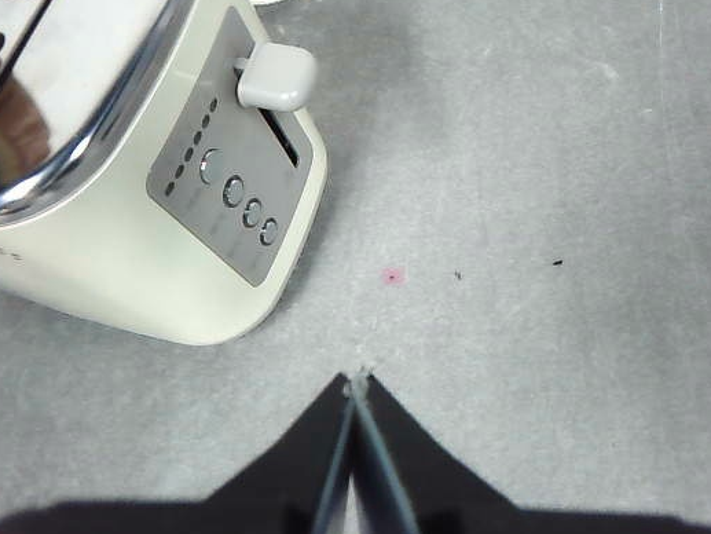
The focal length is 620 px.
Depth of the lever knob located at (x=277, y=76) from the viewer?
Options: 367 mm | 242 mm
242 mm
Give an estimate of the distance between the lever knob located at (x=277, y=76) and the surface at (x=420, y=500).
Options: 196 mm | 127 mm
196 mm
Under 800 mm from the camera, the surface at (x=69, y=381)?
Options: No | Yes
Yes
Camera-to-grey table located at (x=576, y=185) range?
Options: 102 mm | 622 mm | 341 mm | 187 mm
341 mm
